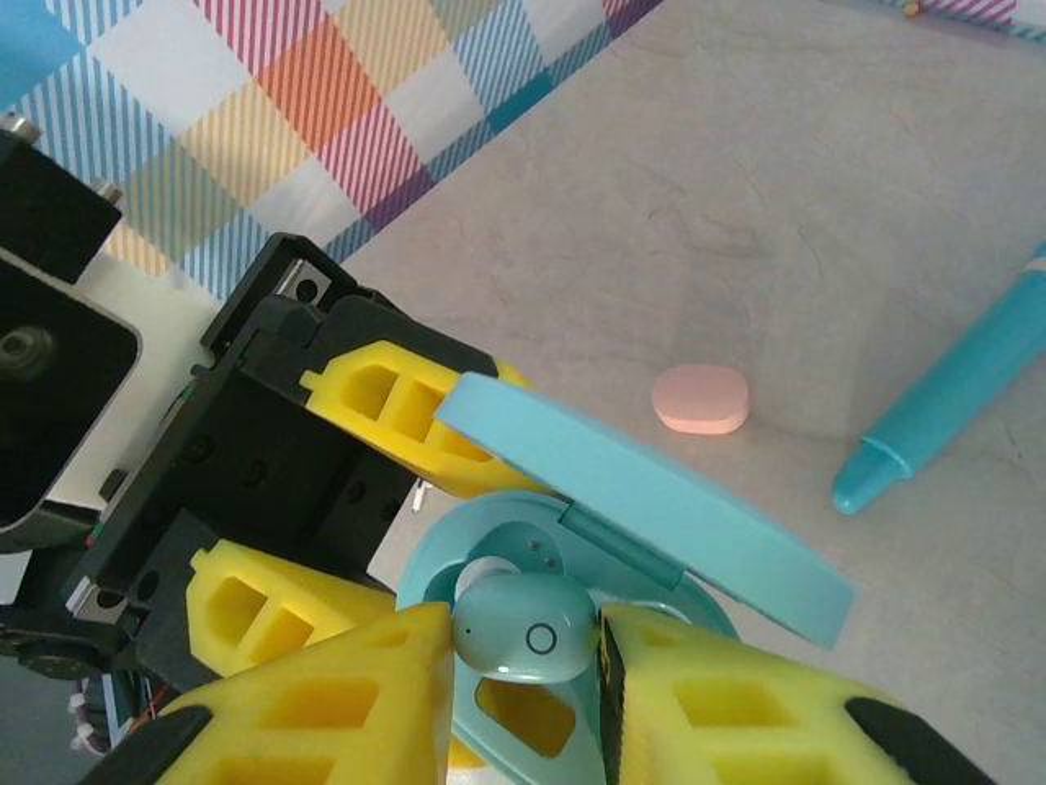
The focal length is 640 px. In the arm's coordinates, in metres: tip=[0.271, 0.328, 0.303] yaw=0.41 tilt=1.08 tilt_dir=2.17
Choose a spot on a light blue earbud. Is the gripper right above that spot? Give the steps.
Light blue earbud: pixel (525, 633)
Going straight down, the gripper lands at: (525, 637)
Error right in the image ~ 0.003 m
Error up in the image ~ -0.001 m
Image right, in the arm's axes = (cos(yaw), sin(yaw)) = (cos(0.41), sin(0.41)) = (0.917, 0.399)
Image up, in the arm's axes = (-sin(yaw), cos(yaw)) = (-0.399, 0.917)
Move = error right * image right + error up * image up = 0.003 * (0.917, 0.399) + (-0.001) * (-0.399, 0.917) = (0.003, 0.000) m
Target = tip + move = (0.271, 0.328) + (0.003, 0.000) = (0.274, 0.328) m
Length of the move = sqrt(0.003**2 + 0.000**2) = 0.003 m
Lined up (within 0.02 m)? 0.003 < 0.02, so yes
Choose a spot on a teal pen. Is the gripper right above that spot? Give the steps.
Teal pen: pixel (958, 401)
Going straight down, the gripper lands at: (525, 637)
Error right in the image ~ 0.154 m
Error up in the image ~ 0.160 m
Image right, in the arm's axes = (cos(yaw), sin(yaw)) = (cos(0.41), sin(0.41)) = (0.917, 0.399)
Image up, in the arm's axes = (-sin(yaw), cos(yaw)) = (-0.399, 0.917)
Move = error right * image right + error up * image up = 0.154 * (0.917, 0.399) + 0.160 * (-0.399, 0.917) = (0.077, 0.208) m
Target = tip + move = (0.271, 0.328) + (0.077, 0.208) = (0.348, 0.536) m
Length of the move = sqrt(0.077**2 + 0.208**2) = 0.222 m
Lined up (within 0.02 m)? 0.222 >= 0.02, so no
